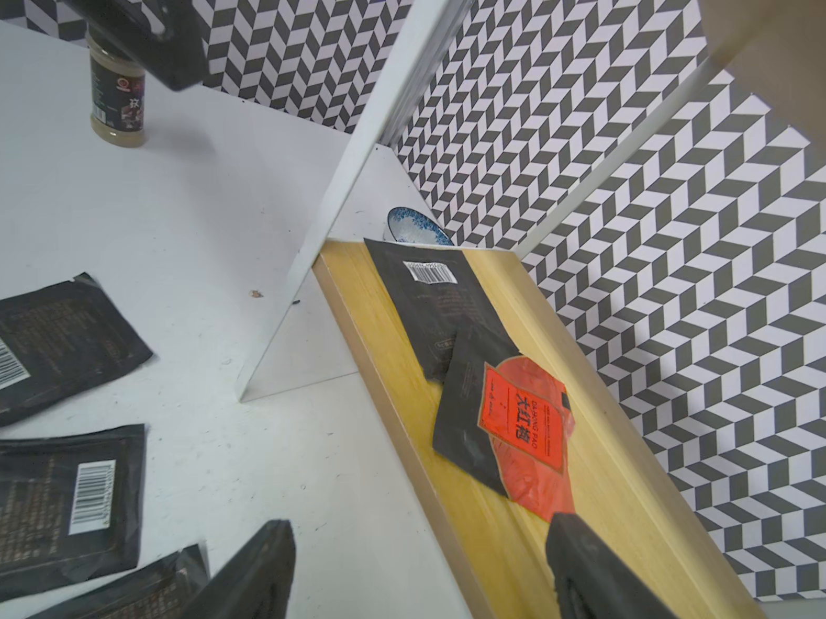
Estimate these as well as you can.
1. How far should you strafe to line up with the small jar located at x=117, y=75 (inches)?
Left: 9.7 in
2. What's the image-vertical offset of the small jar located at x=117, y=75 from the gripper's line in the wrist camera (inches)?
Up: 5.3 in
3. What distance along the pointing axis separates the jaws from the small jar located at x=117, y=75 (inches)?
11.6 in
